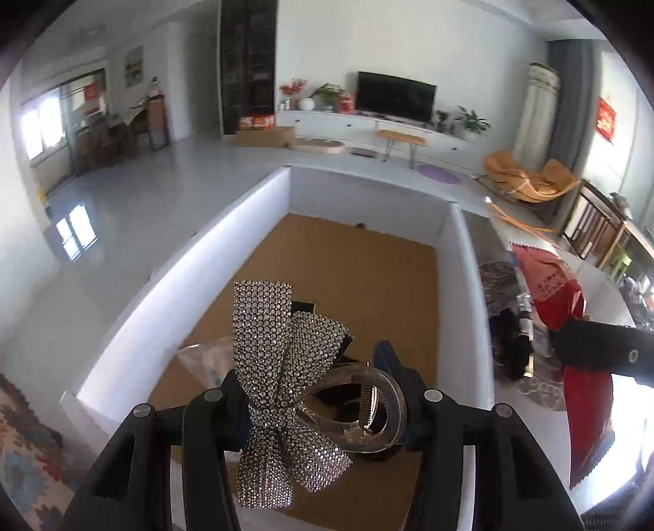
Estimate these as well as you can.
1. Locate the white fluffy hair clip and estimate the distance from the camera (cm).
I can't tell, because I don't see any white fluffy hair clip.
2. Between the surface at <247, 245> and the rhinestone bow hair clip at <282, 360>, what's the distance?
That's roughly 32 cm.
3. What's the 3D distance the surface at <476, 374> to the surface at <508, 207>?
Around 260 cm.
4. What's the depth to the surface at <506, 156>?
Approximately 167 cm.
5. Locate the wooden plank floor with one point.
I can't spot any wooden plank floor.
